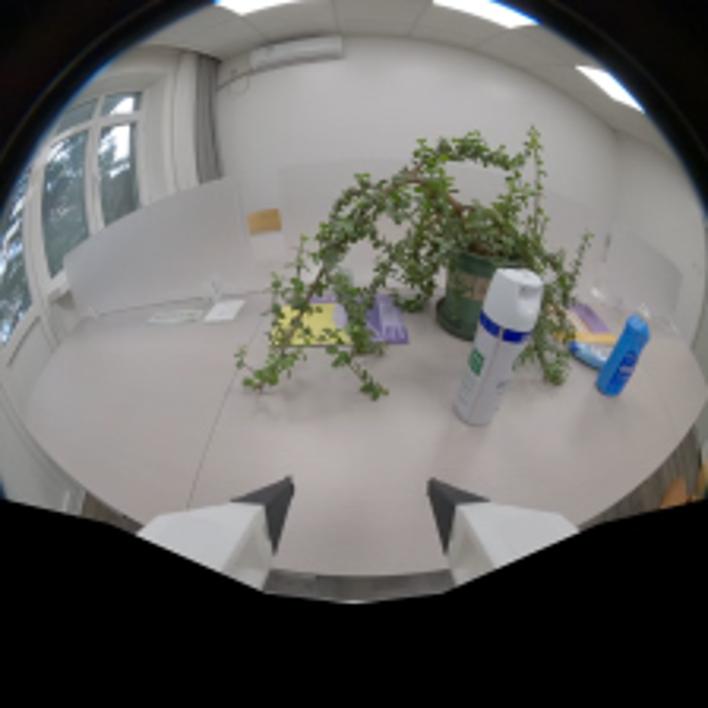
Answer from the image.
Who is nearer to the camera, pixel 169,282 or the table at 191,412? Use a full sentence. Looking at pixel 169,282 and the table at 191,412, what sits nearer the lens is the table at 191,412.
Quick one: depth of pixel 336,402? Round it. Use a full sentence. Pixel 336,402 sits 40 cm from the camera.
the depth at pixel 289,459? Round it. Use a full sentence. The camera sees pixel 289,459 at a depth of 33 cm.
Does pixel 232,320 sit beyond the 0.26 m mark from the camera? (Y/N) Y
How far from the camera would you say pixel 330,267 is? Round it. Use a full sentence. The distance between the lens and pixel 330,267 is 37 cm.
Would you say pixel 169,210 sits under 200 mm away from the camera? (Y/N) N
